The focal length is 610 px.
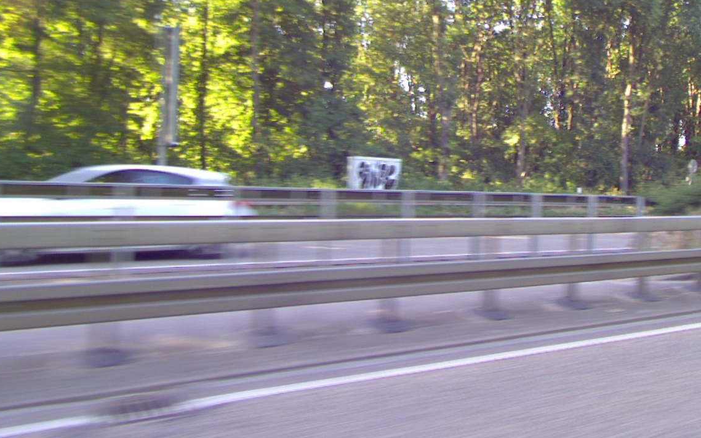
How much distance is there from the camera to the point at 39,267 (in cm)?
827

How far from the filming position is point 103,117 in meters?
21.7

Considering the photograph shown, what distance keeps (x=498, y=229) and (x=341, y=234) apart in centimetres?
190

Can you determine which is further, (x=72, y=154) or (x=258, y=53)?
(x=258, y=53)

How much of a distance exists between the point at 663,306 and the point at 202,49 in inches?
1009

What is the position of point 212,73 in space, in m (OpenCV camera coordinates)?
(-6.89, -7.07, 31.00)

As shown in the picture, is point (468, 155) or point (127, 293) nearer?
point (127, 293)

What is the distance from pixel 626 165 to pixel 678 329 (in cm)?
3448

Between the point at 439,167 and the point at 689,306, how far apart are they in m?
30.1

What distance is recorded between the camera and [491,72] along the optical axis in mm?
44016

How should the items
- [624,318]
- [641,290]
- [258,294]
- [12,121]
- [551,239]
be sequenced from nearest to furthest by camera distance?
[258,294], [624,318], [641,290], [551,239], [12,121]

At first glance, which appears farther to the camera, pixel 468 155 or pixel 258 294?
pixel 468 155

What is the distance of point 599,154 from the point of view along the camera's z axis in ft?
110

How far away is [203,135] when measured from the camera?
2757 centimetres

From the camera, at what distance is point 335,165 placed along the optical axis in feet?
89.1

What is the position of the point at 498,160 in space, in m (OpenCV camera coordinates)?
(9.38, -3.54, 37.54)

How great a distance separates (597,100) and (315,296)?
3326 centimetres

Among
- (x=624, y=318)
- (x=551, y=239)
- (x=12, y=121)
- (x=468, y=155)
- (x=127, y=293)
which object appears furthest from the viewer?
(x=468, y=155)

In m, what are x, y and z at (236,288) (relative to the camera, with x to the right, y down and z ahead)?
(-0.96, 0.56, 5.28)

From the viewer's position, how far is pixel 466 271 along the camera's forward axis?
6.30m

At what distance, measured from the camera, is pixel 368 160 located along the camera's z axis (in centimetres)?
2464

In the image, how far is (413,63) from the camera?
31523 millimetres

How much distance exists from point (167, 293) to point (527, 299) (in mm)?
4351
